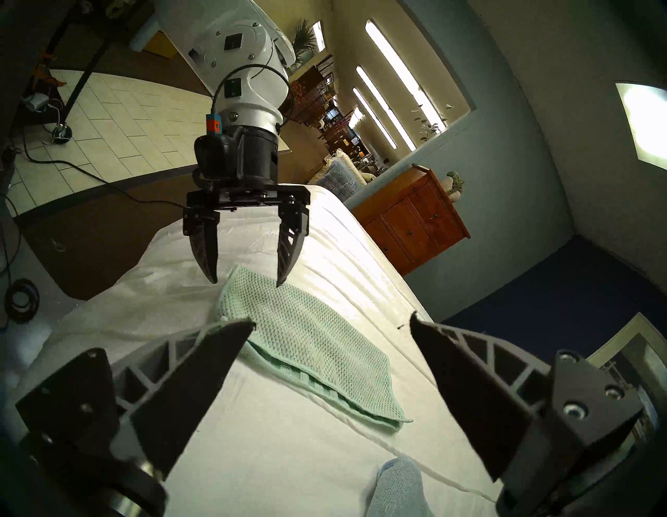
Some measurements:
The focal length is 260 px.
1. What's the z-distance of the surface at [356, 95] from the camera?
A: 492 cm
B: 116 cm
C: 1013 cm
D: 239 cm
A
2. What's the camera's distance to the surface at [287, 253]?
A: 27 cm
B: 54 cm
A
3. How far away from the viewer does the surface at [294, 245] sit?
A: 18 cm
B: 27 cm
B
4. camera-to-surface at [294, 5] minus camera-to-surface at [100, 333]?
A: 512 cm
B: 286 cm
B
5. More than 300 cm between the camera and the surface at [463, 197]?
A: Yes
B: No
B
